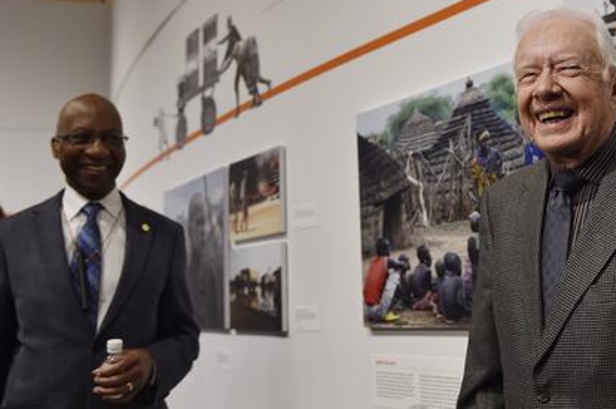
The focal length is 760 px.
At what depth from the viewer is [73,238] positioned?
8.72ft

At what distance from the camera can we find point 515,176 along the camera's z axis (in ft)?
6.33

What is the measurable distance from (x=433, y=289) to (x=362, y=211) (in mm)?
557

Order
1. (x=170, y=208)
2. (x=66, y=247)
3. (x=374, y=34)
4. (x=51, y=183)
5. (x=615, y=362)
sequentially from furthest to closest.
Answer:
(x=51, y=183), (x=170, y=208), (x=374, y=34), (x=66, y=247), (x=615, y=362)

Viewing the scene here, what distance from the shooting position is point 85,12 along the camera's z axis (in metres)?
9.48

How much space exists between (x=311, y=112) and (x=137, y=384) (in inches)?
64.5

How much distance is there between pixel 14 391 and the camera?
2.50m

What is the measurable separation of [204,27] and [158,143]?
123 centimetres

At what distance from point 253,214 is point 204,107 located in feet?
3.42

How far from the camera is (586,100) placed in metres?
1.68

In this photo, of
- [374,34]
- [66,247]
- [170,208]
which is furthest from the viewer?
[170,208]

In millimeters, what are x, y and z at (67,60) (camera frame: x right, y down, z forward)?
(-2907, -1751, 9384)

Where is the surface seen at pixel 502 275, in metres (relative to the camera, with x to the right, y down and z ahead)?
(0.46, 0.17, 1.81)

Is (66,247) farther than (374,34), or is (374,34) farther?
(374,34)

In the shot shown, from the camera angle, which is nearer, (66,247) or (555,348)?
(555,348)

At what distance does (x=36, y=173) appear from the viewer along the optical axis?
908 cm

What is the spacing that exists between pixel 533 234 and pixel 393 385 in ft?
4.62

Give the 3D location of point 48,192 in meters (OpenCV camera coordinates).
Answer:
(-3.02, -0.14, 9.09)

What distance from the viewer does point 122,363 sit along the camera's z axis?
2.39 metres

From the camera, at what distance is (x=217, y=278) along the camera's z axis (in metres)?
4.49

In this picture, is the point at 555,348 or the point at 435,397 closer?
the point at 555,348

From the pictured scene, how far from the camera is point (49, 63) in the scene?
9.30m

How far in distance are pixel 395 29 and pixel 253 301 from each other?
1687 mm
